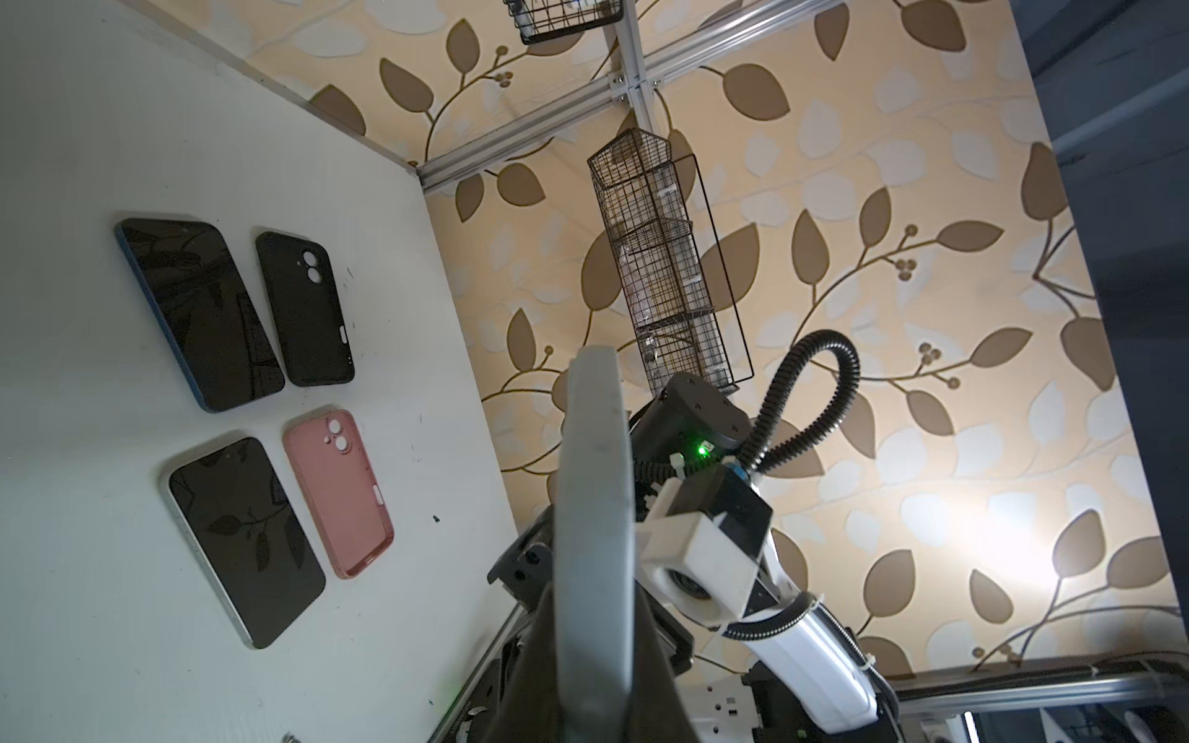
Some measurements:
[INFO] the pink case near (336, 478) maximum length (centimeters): 15
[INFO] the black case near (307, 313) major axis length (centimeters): 15
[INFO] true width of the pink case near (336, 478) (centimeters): 7
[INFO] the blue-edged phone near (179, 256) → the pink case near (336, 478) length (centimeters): 22
